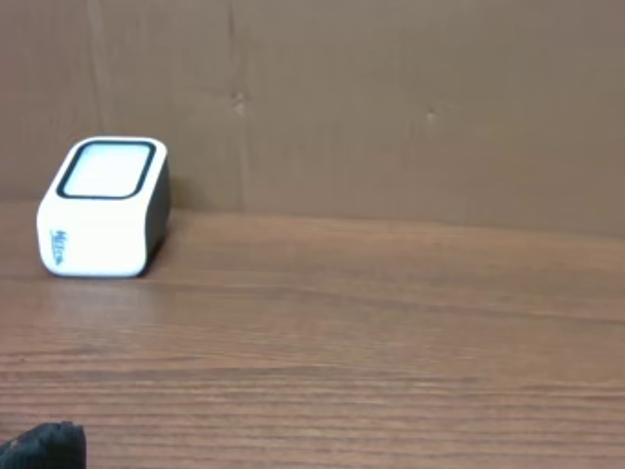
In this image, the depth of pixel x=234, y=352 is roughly 427 mm.
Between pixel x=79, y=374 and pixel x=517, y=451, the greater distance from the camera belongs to pixel x=79, y=374.
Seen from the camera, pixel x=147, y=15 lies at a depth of 590 mm.
